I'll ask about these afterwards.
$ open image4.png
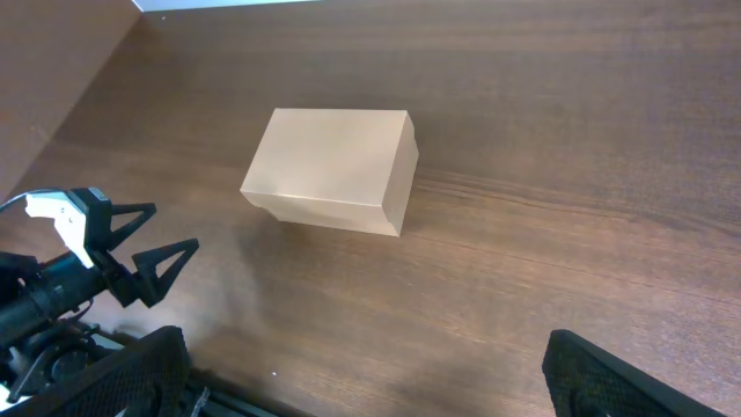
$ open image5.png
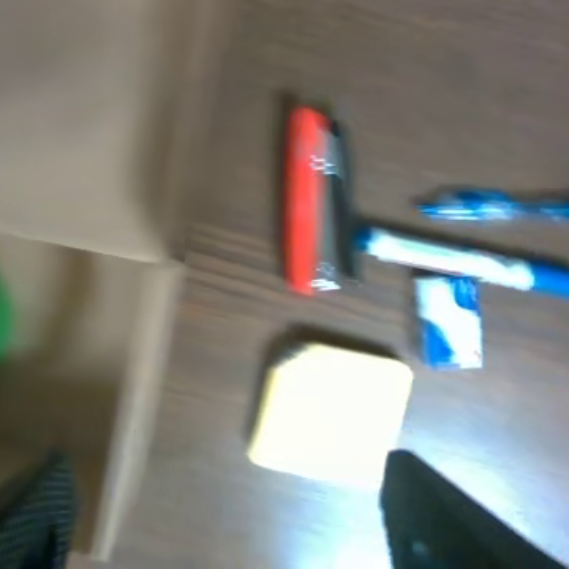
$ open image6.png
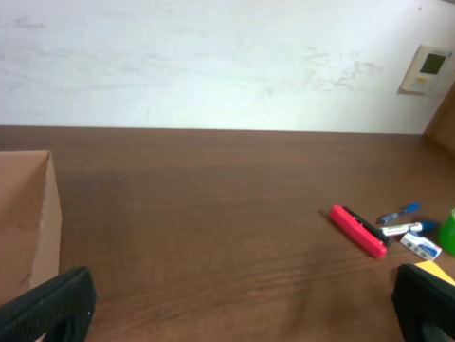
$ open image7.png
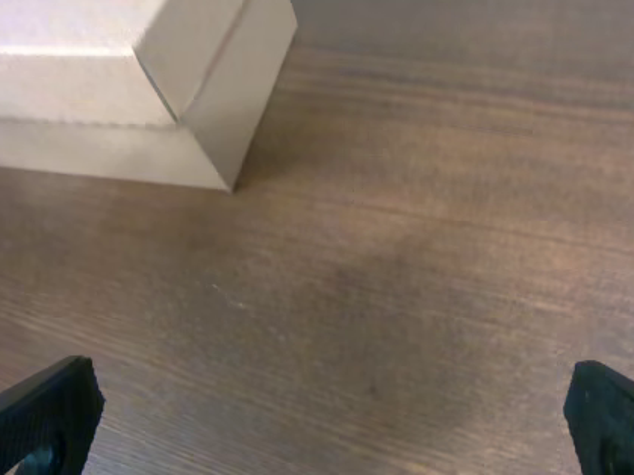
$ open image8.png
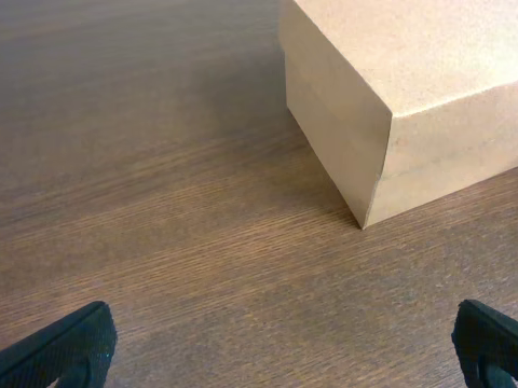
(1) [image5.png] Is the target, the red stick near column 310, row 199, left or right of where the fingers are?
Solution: Right, I think.
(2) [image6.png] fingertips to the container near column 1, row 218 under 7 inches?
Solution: nope
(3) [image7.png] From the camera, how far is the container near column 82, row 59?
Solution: The camera is 7.4 inches from the container near column 82, row 59.
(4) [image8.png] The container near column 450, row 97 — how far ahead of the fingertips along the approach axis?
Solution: Approx. 3.3 inches.
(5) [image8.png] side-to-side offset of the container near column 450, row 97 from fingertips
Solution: I'd say 2.8 inches to the right.
